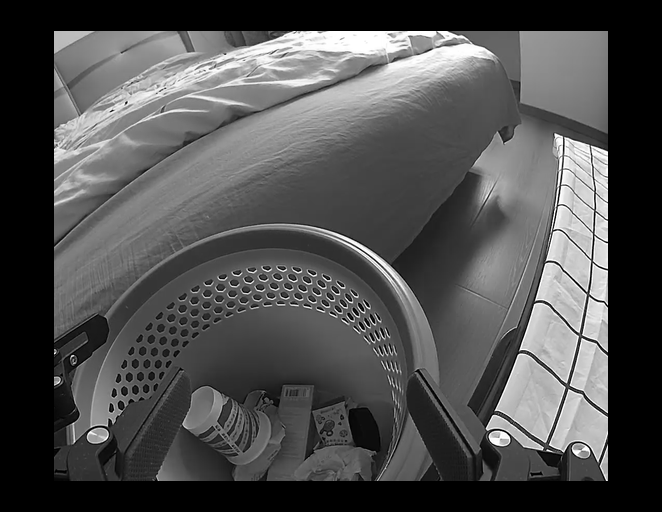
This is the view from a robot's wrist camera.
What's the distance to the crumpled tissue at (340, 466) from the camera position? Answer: Approx. 29.9 cm
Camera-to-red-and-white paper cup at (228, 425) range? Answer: Approx. 27.2 cm
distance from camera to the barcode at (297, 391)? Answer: Approx. 38.2 cm
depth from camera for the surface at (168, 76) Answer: Approx. 130.4 cm
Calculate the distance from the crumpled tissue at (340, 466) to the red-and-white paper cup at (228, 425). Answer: Approx. 13.5 cm
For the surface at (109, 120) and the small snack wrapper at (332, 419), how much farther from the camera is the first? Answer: Approx. 41.0 cm
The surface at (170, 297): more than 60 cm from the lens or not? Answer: Nope
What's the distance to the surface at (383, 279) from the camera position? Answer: Approx. 19.8 cm
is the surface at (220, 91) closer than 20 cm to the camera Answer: Nope
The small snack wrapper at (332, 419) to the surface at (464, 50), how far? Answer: Approx. 94.6 cm
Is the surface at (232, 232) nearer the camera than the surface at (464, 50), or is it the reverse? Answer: The surface at (232, 232)
